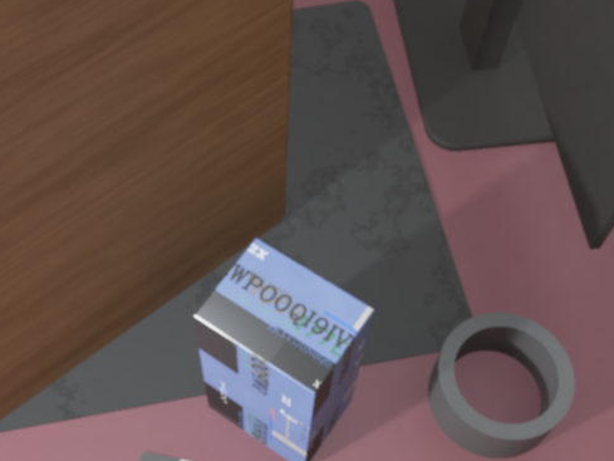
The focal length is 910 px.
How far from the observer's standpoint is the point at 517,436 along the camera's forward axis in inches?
25.31

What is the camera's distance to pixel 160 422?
687 mm

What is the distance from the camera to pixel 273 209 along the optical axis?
2.456 ft

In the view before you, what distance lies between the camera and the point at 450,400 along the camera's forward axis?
2.146 ft

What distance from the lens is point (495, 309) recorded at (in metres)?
0.75

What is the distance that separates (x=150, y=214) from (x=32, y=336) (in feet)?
0.39

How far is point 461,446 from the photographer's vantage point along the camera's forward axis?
0.68m

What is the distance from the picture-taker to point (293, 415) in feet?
1.90

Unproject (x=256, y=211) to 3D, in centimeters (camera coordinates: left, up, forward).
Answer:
(4.1, 1.5, 73.0)

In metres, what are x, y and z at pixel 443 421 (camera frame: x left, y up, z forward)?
(-0.102, -0.143, 0.679)

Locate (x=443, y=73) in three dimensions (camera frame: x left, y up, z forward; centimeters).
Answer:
(-12.7, 14.6, 85.6)

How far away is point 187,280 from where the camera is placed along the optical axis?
733mm

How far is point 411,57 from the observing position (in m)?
0.86
